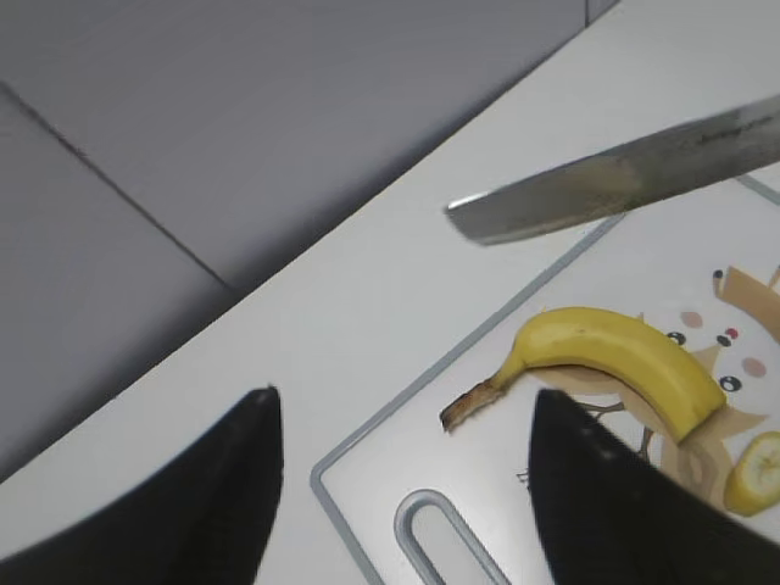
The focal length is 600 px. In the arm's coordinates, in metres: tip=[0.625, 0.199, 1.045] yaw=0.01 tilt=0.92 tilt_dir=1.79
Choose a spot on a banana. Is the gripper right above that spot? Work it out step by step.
Banana: at (634, 358)
Going straight down, the gripper lands at: (522, 565)
Gap right in the picture: about 0.077 m
Gap up in the picture: about 0.104 m
Picture right, in the arm's axes = (cos(yaw), sin(yaw)) = (cos(0.01), sin(0.01)) = (1.000, 0.010)
Picture up, in the arm's axes = (-sin(yaw), cos(yaw)) = (-0.010, 1.000)
Move = gap right * picture right + gap up * picture up = 0.077 * (1.000, 0.010) + 0.104 * (-0.010, 1.000) = (0.076, 0.105) m
Goal = tip + move = (0.625, 0.199) + (0.076, 0.105) = (0.701, 0.304) m
Distance to move = sqrt(0.076^2 + 0.105^2) = 0.130 m
Lined up (within 0.02 m)? 0.130 >= 0.02, so no
